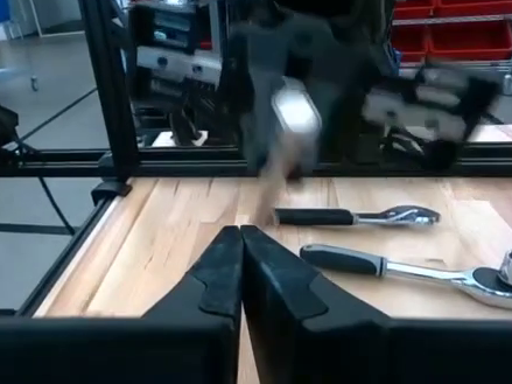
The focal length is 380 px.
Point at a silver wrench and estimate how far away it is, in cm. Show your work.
Location: (401, 215)
Endpoints: (276, 215), (440, 215)
Size in the image = 440 - 276 = 164 px
Real size ~ 18.5 cm
Depth = focal length * real size / size in the image = 380 * 18.5 / 164 = 42.9 cm
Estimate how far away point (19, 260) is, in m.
1.742
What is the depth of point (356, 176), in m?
0.549
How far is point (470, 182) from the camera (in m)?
0.504
